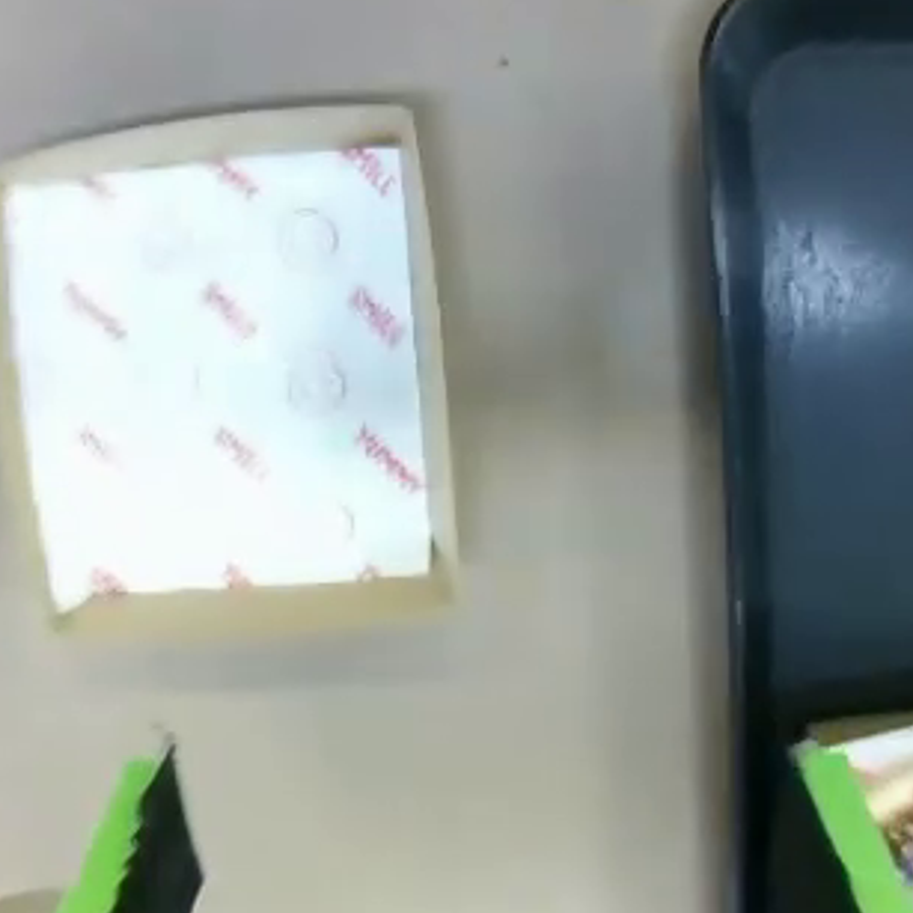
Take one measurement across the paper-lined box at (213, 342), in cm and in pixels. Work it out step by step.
Actual span ≈ 16.1 cm
Edge pixels: (188, 120), (247, 628)
Span in the image = √((247 - 188)² + (628 - 120)²) = 511 px
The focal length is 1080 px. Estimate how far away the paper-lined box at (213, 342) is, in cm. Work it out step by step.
Depth = focal length × actual span / span in the image = 1080 × 16.1 / 511 = 34.0 cm
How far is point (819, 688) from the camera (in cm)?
34.2
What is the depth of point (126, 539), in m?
0.340
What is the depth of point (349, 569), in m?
0.341
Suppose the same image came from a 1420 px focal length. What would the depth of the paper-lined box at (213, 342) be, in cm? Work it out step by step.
Depth = focal length × actual span / span in the image = 1420 × 16.1 / 511 = 44.7 cm
